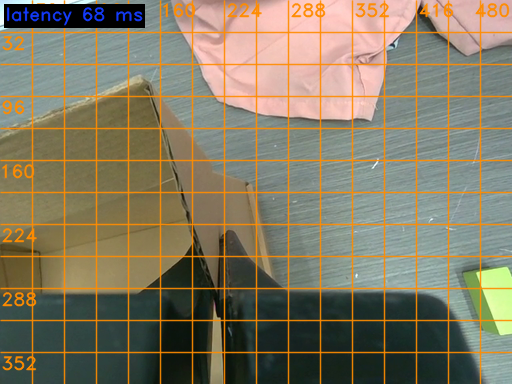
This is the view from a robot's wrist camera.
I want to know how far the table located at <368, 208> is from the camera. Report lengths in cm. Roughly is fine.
35 centimetres.
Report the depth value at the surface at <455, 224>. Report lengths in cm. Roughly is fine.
34 centimetres.
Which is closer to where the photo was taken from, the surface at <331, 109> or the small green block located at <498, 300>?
The small green block located at <498, 300>.
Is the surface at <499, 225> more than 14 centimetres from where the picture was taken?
Yes.
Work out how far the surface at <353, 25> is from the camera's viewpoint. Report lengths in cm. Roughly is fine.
37 centimetres.
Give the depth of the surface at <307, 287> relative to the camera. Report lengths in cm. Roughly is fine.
34 centimetres.
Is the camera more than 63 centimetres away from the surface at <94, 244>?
No.
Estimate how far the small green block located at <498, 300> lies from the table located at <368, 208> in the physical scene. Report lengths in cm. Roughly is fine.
12 centimetres.
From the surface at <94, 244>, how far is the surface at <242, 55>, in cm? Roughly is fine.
27 centimetres.
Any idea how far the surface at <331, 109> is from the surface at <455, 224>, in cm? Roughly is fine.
16 centimetres.
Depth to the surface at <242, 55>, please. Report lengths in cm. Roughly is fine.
40 centimetres.
